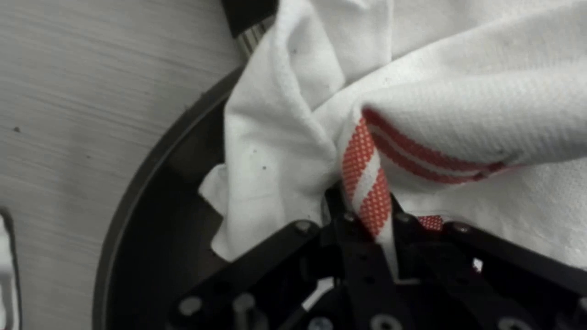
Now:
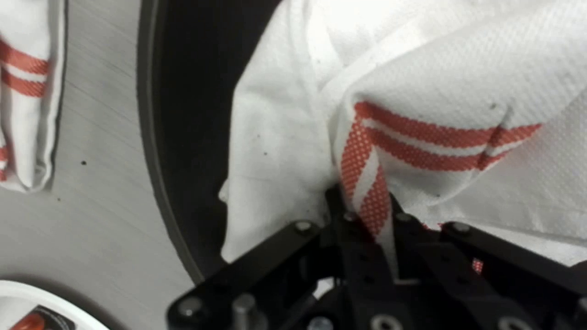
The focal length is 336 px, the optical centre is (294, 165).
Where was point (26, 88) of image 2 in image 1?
out of view
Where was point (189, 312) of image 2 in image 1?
on the gripper
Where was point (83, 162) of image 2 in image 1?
out of view
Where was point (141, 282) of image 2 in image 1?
out of view
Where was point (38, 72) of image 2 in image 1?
out of view
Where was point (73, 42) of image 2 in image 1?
[27, 306]
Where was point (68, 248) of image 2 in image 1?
out of view
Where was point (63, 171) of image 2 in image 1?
out of view
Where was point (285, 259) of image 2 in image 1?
on the gripper
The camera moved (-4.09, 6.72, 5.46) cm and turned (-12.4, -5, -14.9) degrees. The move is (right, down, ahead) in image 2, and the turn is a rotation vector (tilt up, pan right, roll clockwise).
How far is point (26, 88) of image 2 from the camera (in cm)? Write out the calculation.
Match in image 1: out of view, so can't triangulate
Depth by eye ≈ 19.0 cm
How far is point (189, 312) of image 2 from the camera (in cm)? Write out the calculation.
Match in image 1: it moves with the camera, so can't triangulate
Depth by eye ≈ 8.1 cm
